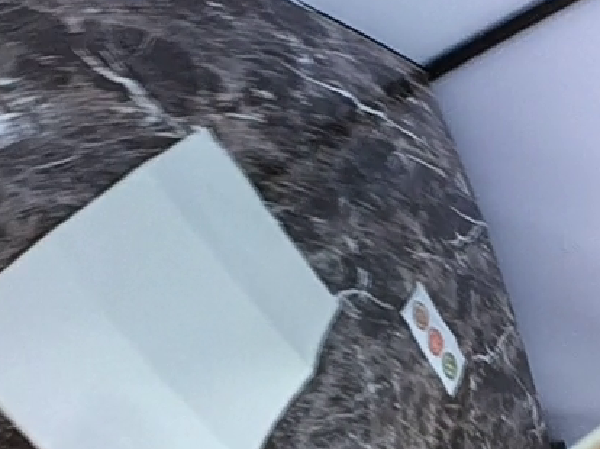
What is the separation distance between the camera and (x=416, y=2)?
0.699 meters

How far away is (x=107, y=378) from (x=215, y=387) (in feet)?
0.242

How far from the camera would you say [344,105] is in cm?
57.1

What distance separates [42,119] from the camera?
0.283 m

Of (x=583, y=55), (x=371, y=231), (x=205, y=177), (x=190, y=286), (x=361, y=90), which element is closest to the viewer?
(x=190, y=286)

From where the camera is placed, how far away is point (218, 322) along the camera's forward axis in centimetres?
32.3

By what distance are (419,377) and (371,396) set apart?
0.087m

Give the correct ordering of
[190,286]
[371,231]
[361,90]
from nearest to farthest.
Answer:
[190,286], [371,231], [361,90]

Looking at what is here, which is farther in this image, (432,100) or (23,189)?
(432,100)

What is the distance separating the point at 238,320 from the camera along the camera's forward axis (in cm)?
33.5

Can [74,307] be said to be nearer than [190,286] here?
Yes

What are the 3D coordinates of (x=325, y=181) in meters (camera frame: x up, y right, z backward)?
(0.041, 0.024, -0.479)

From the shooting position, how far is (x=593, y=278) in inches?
27.94

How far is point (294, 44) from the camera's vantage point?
54.1 centimetres

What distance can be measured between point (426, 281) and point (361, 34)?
414mm

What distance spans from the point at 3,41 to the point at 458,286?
1.835 ft

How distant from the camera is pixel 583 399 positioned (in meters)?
0.703

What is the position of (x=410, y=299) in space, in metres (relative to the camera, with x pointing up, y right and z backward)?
(-0.078, 0.117, -0.513)

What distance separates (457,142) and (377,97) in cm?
30.4

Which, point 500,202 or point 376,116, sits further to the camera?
point 500,202

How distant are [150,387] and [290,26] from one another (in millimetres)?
438

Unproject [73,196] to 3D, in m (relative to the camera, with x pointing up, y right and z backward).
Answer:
(0.018, -0.138, -0.282)

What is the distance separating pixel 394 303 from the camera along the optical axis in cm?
48.9
